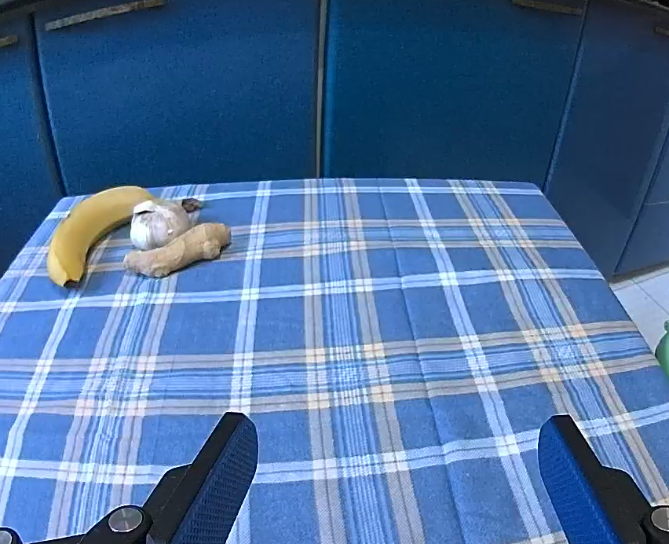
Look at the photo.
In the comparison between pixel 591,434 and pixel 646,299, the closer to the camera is pixel 591,434.
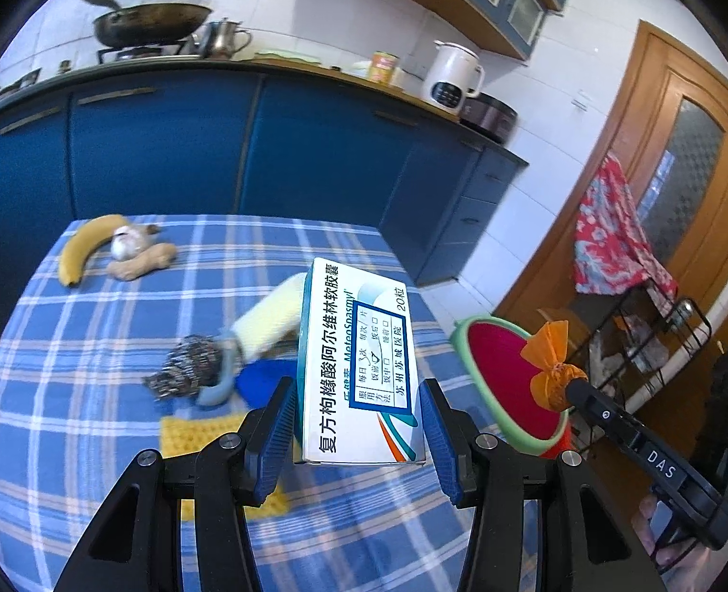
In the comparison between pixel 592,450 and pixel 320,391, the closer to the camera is pixel 320,391.
